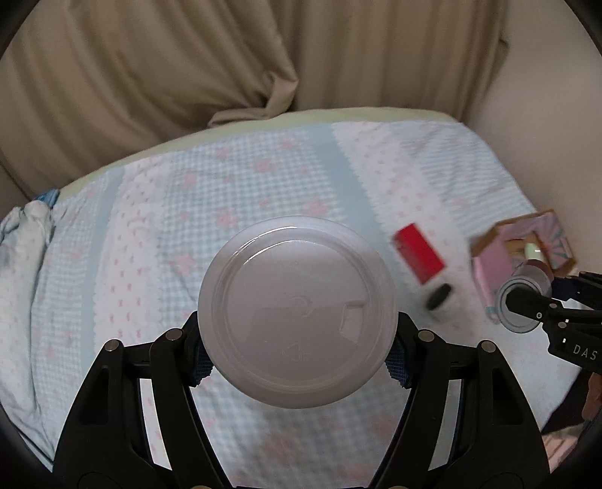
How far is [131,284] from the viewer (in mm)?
355

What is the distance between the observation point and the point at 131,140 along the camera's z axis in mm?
590

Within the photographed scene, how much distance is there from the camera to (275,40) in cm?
44.4

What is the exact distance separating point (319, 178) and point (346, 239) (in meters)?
0.424

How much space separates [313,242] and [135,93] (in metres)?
0.781

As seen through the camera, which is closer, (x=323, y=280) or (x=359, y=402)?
(x=323, y=280)

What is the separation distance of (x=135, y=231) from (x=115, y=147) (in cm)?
44.4

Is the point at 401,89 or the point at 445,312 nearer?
the point at 445,312

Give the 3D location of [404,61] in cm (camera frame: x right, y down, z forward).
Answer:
(35.1, -57.7, 57.2)

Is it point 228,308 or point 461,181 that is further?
point 461,181

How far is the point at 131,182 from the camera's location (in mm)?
491

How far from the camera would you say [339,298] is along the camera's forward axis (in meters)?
0.087

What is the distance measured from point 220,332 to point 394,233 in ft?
1.348

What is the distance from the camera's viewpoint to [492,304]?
12.70 inches

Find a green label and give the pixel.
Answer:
[534, 252]

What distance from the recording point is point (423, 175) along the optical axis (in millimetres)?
516

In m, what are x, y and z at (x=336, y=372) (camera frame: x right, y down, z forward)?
(0.013, 0.051, 0.072)

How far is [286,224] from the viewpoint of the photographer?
10.2cm
